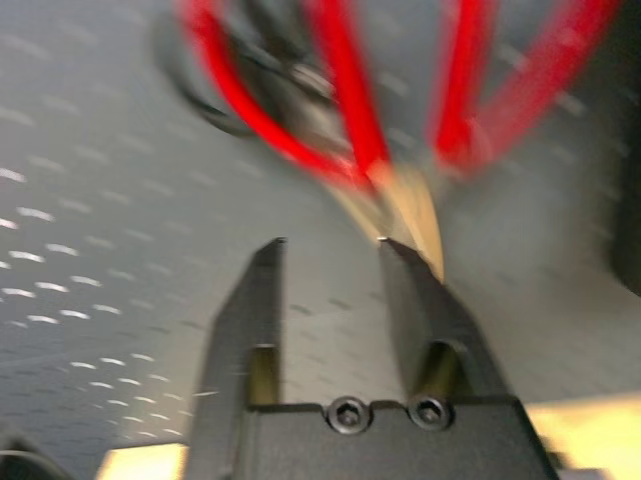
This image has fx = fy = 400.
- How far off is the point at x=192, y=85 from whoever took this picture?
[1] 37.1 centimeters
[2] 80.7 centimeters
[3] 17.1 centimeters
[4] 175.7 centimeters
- 3
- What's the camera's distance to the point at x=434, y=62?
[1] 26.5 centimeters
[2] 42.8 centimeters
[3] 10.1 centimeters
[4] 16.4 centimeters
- 4
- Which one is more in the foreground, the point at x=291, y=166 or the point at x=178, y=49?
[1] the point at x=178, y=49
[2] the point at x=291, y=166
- 1
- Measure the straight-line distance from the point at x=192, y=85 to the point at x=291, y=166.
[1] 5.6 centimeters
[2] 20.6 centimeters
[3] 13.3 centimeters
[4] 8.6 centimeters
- 1
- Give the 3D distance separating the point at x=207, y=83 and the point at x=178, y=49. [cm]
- 1.7 centimeters
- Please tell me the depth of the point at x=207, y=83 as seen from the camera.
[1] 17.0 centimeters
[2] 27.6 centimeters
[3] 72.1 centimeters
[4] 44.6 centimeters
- 1
